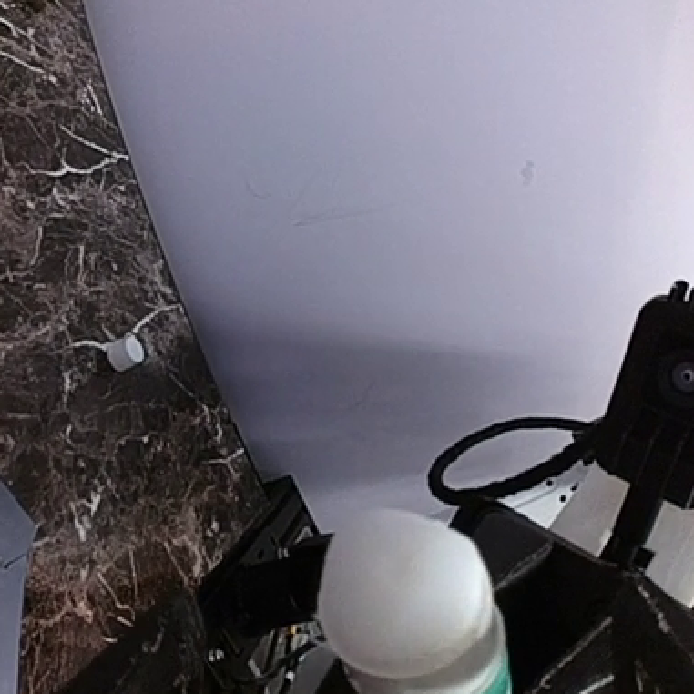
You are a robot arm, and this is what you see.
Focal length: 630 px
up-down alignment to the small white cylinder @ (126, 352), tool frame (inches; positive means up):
-6.2
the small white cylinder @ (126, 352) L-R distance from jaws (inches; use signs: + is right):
-8.9
